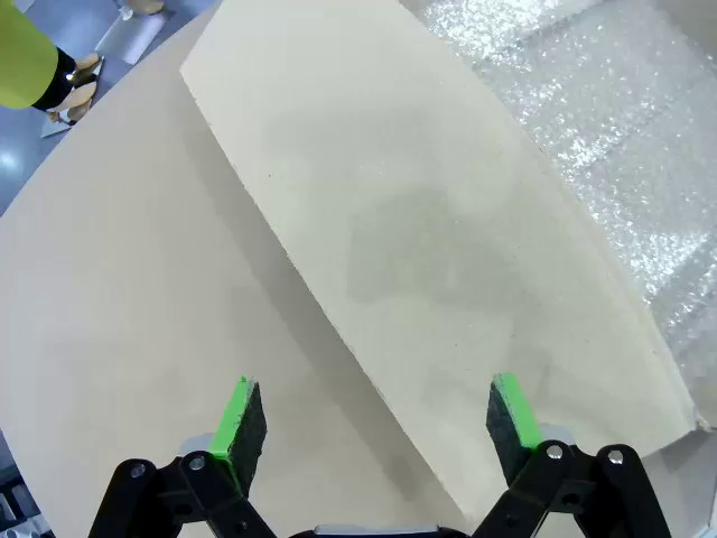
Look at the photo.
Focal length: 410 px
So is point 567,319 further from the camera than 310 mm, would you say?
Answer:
no
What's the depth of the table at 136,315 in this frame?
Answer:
About 266 mm.
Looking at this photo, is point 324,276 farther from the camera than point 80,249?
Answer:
no
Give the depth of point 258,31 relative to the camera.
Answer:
About 197 mm from the camera.
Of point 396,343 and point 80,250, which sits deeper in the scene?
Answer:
Point 80,250 sits farther back.
